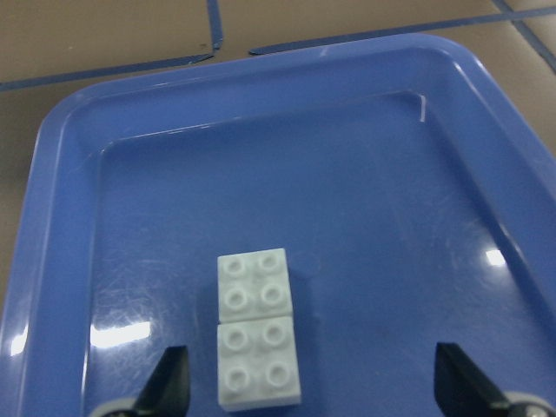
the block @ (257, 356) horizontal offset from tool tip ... Left 0.8 in
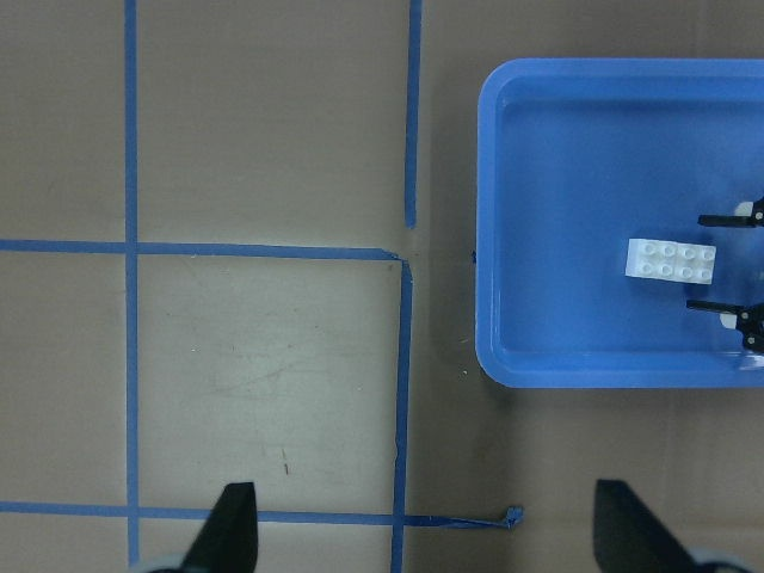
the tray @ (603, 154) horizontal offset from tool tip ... Right 6.7 in
